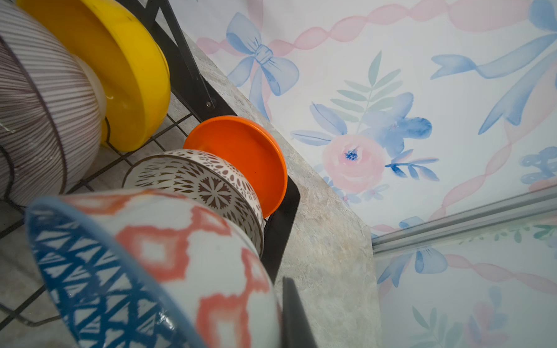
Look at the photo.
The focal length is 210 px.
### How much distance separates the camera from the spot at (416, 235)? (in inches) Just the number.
19.9

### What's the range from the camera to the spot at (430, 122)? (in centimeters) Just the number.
37.6

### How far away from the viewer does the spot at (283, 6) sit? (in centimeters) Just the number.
31.7

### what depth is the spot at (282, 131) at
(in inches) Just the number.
17.4

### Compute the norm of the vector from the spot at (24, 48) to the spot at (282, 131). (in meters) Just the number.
0.377

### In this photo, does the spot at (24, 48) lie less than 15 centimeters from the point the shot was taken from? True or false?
True.

